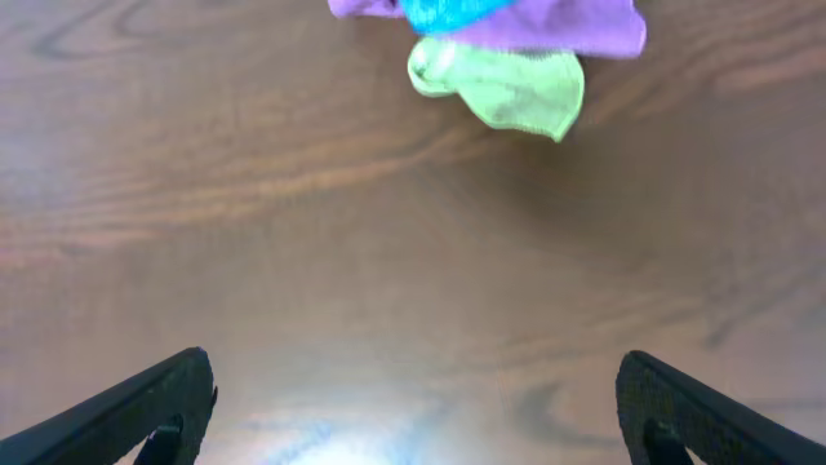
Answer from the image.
* **L/R offset from the jaws to the green cloth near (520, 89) (cm):** 8.2 to the right
* **the green cloth vertical misalignment, end effector frame (cm):** 3.7 up
* **lens-to-green cloth distance (cm):** 31.4
